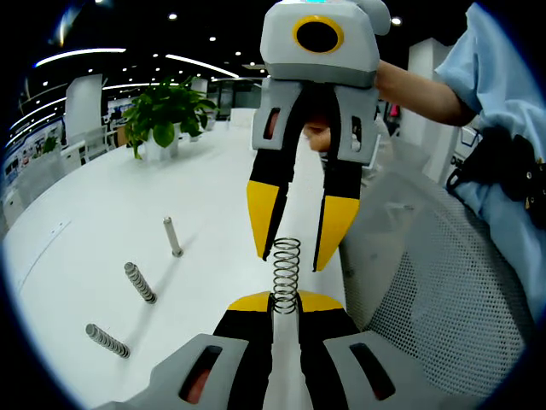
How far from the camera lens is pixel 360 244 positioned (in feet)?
0.849

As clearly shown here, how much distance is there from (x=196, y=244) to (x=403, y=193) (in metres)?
0.316

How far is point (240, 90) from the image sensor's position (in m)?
4.889

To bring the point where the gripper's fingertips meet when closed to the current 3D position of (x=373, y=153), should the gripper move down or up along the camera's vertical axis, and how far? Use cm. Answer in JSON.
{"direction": "up", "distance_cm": 9.3}

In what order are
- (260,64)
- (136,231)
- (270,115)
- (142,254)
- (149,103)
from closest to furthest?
(270,115) → (142,254) → (136,231) → (149,103) → (260,64)

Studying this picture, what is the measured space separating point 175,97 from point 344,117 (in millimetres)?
551

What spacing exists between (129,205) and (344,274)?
0.444 metres

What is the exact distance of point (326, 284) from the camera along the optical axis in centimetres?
21.1

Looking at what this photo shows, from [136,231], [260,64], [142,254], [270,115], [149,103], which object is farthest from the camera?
[260,64]

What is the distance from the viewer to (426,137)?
1.302 meters

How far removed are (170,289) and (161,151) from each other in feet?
1.787

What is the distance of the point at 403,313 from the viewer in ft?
0.478

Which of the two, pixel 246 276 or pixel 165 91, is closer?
pixel 246 276

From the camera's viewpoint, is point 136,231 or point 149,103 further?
point 149,103

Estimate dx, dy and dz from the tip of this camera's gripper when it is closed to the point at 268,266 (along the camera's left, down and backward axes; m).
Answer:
(0.019, 0.020, -0.115)

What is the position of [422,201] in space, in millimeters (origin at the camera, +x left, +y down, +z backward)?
(-193, -8, -189)

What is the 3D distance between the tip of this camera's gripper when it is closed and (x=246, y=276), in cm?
11.0

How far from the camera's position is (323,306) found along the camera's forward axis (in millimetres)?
84

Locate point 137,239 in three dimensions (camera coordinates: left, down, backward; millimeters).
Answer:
(233, 53, -225)

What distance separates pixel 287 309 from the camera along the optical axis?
0.355ft

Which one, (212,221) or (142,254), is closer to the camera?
(142,254)

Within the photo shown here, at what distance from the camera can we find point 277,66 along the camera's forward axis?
0.096m

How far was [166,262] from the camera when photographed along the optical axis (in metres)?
0.205

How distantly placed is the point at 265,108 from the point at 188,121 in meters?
0.550

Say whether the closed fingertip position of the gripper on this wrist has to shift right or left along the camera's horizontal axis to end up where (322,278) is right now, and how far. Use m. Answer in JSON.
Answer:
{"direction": "right", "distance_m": 0.053}

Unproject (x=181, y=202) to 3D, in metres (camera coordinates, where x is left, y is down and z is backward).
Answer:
(0.205, -0.010, -0.335)

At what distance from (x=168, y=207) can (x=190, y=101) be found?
0.382m
